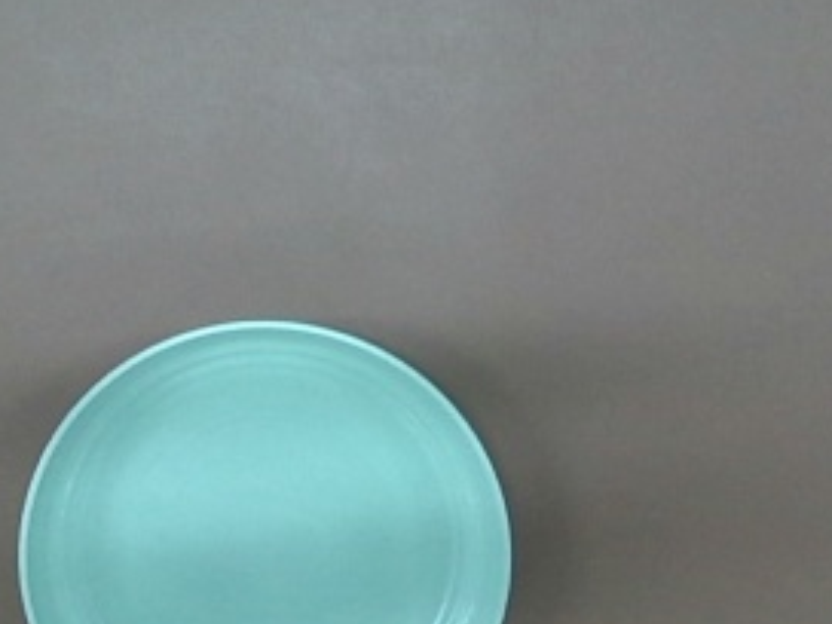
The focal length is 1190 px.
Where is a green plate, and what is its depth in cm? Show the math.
Position in the image: (267, 527)
Edge pixels: (22, 558), (509, 558)
Apparent span = 509 − 22 = 487 px
Physical span ≈ 19.7 cm
Depth = focal length × physical span / apparent span = 1190 × 19.7 / 487 = 48.1 cm
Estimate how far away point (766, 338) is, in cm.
49.2
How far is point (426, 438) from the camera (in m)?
0.49
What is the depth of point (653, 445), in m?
0.50
